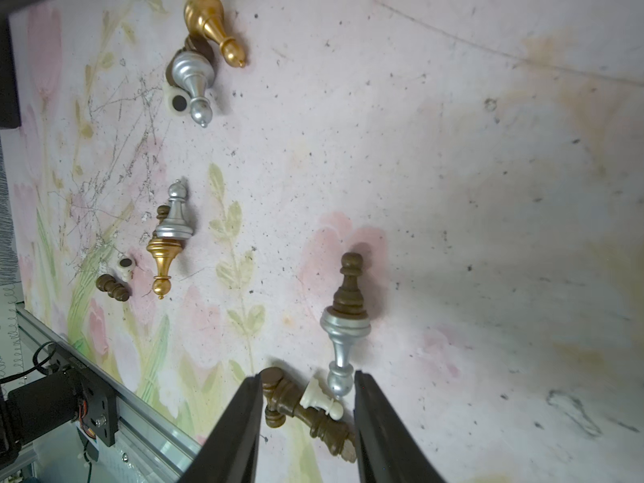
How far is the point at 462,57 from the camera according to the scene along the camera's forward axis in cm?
11.2

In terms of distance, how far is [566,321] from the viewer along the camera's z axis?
4.28 inches

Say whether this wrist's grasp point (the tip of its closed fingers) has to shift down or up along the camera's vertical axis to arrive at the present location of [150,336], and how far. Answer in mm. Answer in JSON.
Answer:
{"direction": "down", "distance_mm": 39}

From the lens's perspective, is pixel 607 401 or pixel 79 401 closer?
pixel 607 401

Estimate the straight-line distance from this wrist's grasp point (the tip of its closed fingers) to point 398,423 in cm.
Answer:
3.5

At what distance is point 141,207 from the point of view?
240 millimetres

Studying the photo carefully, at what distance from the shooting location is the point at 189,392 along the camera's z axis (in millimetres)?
237

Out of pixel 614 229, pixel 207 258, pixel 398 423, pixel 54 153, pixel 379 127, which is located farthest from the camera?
pixel 54 153

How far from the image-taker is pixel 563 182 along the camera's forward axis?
103 mm

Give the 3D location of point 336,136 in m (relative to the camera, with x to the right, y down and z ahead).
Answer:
(0.007, -0.052, 0.141)

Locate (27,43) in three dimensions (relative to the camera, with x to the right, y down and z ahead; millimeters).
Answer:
(-388, -243, 322)

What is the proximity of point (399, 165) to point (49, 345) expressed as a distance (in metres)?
0.559

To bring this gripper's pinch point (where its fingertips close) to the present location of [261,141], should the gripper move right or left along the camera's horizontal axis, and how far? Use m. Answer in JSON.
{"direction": "left", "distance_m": 0.032}

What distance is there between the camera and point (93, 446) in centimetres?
35.2

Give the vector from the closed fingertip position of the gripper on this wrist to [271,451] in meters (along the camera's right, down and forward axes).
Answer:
(-0.031, 0.092, 0.100)

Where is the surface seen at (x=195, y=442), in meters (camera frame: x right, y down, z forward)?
(-0.117, 0.171, 0.243)

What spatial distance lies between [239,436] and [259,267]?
0.385 feet

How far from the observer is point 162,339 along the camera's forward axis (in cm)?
25.0

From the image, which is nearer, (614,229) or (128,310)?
(614,229)

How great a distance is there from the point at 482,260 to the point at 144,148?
0.262m

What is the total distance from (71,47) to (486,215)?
41.2cm

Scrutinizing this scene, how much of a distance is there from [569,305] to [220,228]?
189mm

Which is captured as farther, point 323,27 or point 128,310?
point 128,310

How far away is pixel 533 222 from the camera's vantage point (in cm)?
10.9

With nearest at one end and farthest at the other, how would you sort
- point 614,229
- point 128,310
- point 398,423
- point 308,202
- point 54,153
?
1. point 398,423
2. point 614,229
3. point 308,202
4. point 128,310
5. point 54,153

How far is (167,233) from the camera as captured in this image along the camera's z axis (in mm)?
187

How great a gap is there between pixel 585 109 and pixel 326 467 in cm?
20.8
